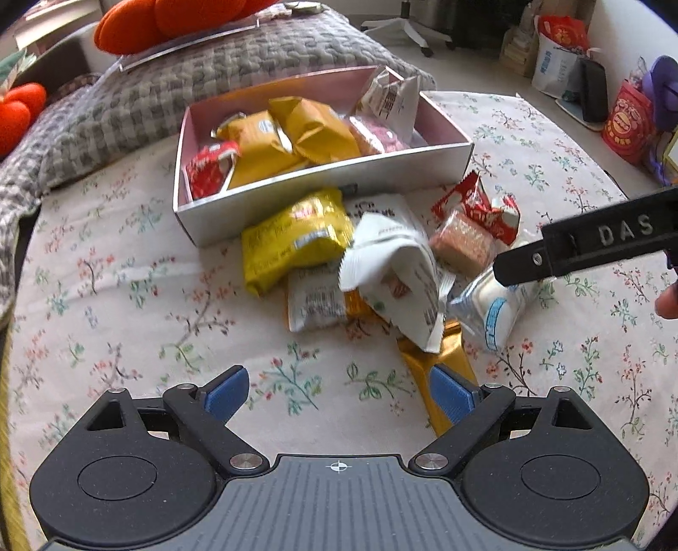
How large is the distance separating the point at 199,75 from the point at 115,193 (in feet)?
0.61

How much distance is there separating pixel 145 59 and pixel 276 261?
0.46 metres

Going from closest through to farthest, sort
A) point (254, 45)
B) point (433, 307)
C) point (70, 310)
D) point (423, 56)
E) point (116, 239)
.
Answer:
point (433, 307) < point (70, 310) < point (116, 239) < point (254, 45) < point (423, 56)

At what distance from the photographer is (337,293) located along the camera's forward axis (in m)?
0.21

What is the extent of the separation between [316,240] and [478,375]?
0.451 ft

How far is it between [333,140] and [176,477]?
0.26 meters

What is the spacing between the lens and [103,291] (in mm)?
225

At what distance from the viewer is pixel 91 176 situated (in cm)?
30.3

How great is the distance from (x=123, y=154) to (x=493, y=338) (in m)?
0.47

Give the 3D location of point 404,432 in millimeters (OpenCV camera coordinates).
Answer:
(39, 85, 176)

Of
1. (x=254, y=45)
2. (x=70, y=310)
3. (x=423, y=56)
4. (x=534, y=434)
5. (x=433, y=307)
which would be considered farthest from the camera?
(x=423, y=56)

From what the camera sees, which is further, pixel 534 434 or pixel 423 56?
pixel 423 56

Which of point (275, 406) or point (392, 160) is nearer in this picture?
point (275, 406)

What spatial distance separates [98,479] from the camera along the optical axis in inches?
1.63

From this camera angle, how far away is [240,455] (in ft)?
0.20

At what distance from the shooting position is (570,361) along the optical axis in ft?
0.62

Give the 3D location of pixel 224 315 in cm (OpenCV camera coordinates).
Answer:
(-8.3, 1.7, 21.8)

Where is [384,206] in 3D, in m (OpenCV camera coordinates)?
(0.035, -0.068, 0.240)

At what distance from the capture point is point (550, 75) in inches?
41.39

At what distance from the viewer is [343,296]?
0.21m

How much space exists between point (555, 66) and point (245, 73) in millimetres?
1607

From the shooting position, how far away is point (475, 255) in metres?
0.21
